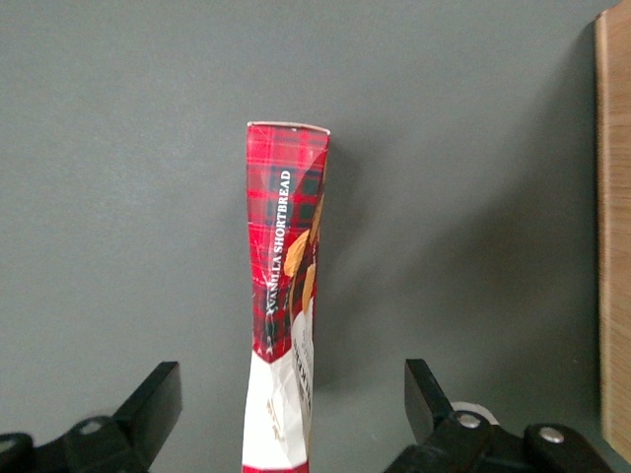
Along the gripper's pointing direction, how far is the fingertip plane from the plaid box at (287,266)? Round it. Approximately 0.03 m.
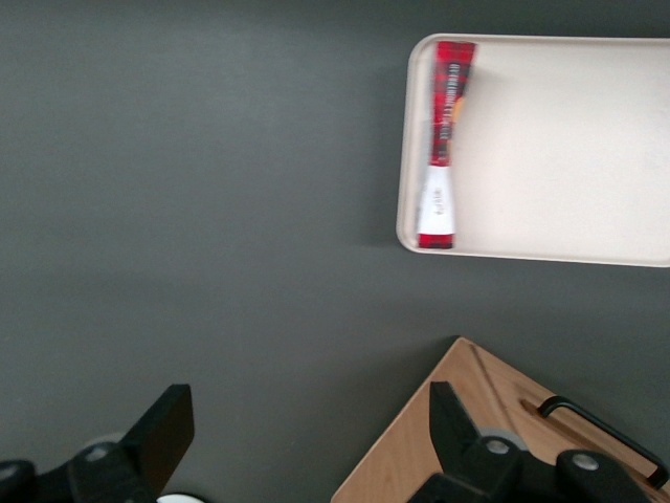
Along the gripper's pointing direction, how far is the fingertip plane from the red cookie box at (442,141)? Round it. Approximately 0.27 m.
